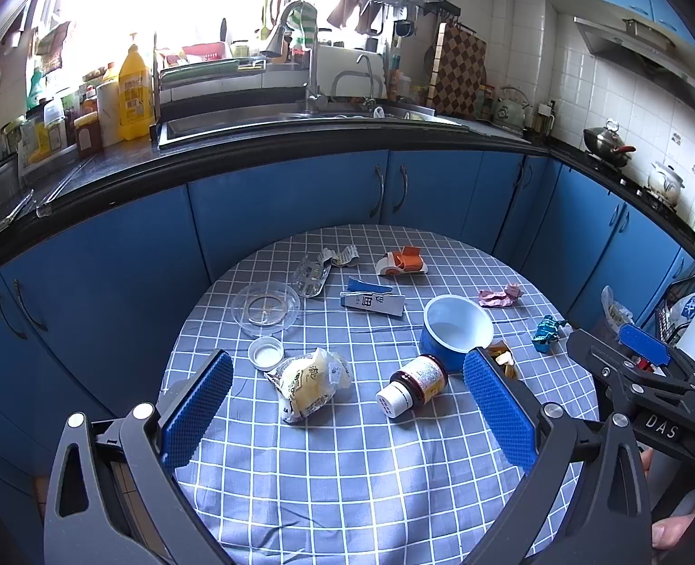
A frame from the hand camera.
<question>Is pixel (497, 463) less than 20 inches away from where the picture was taken? Write 1 for yes and 0 for no.</question>
<answer>1</answer>
<question>What is the depth value of pixel (403, 60), in inches?</question>
<answer>Approximately 35.3 inches.</answer>
<question>Find how much deeper pixel (447, 253) is than pixel (471, 385) in this image. Report lengths in inches.</question>
<answer>Depth difference is 15.1 inches.</answer>
